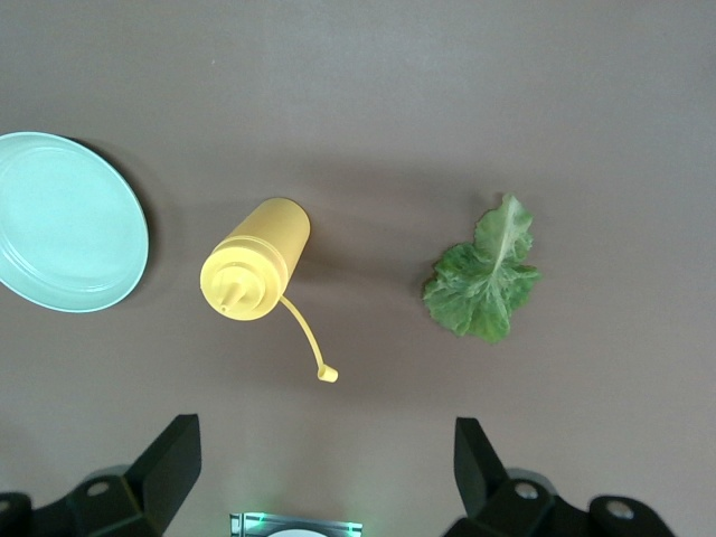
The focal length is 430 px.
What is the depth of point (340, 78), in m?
0.42
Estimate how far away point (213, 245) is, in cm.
48.7
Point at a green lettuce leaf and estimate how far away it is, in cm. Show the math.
Location: (483, 274)
Edge pixels: (452, 331), (524, 208)
Size in pixels = sqrt((524 - 452)^2 + (331 - 208)^2) = 143 px
Real size: about 16.1 cm
Depth = focal length * real size / size in pixels = 430 * 16.1 / 143 = 48.4 cm
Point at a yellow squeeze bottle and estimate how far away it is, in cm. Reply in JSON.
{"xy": [255, 261], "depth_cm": 32.0}
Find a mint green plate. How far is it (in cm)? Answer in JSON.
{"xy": [62, 224], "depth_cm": 47.6}
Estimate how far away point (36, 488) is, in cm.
63.0
